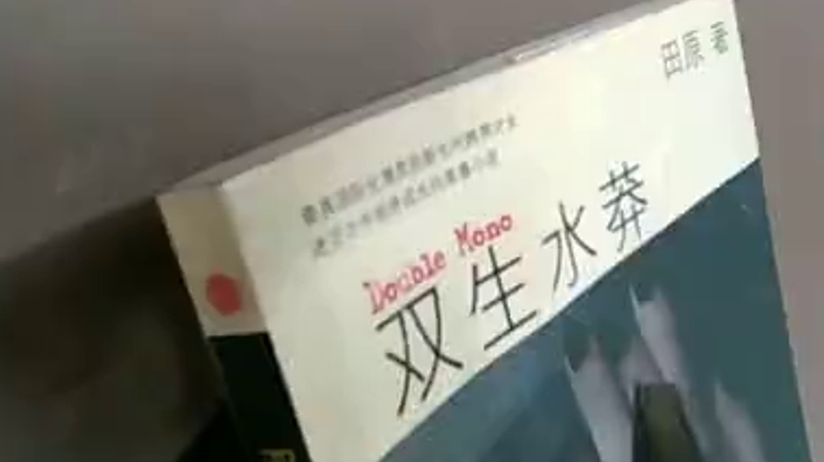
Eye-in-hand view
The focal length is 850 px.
### Gripper needs to face the book @ x=441, y=280. What's the shift across and up/down? [m] Round it. Tell me briefly.
Needs 0.00 meters left and 0.03 meters up to point at the book @ x=441, y=280.

